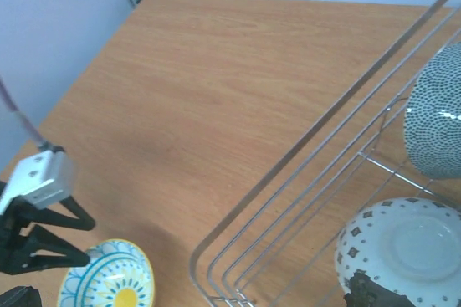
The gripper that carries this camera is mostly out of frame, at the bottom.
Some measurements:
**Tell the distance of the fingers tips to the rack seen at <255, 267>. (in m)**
0.277 m

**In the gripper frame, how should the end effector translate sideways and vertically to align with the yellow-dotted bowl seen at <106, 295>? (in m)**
0.105 m to the left, 0.217 m down

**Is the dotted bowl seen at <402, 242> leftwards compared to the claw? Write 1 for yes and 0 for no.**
0

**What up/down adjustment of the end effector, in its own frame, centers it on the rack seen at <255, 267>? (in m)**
0.161 m down

